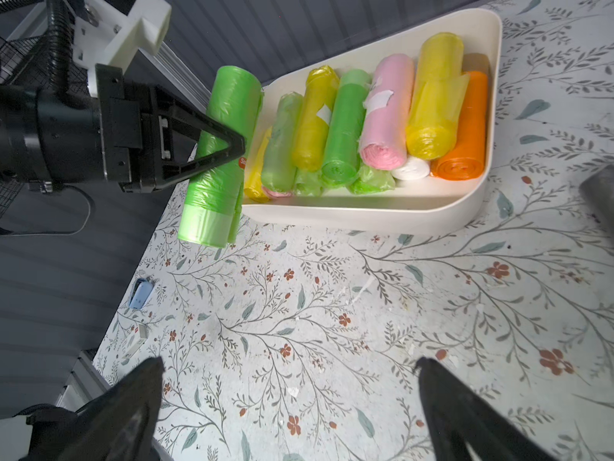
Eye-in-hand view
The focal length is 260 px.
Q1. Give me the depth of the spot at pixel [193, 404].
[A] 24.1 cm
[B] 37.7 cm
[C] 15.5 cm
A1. [B]

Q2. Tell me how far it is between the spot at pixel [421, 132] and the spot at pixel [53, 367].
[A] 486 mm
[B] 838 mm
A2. [B]

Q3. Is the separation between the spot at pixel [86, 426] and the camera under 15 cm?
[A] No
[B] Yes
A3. [B]

